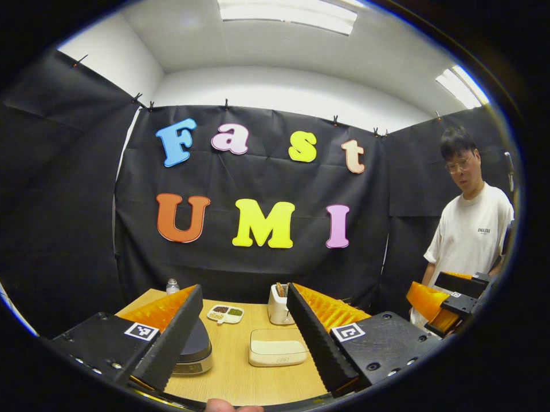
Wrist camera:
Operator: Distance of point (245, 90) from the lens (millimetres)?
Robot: Around 1073 mm
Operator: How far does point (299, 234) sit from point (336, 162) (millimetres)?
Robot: Around 521 mm
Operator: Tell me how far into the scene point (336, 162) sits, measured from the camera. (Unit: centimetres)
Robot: Around 102.3 cm
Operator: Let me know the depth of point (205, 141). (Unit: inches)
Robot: Around 38.2 in
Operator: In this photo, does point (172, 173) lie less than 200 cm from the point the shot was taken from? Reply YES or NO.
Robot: YES
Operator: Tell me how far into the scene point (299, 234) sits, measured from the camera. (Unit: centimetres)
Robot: Around 98.7 cm
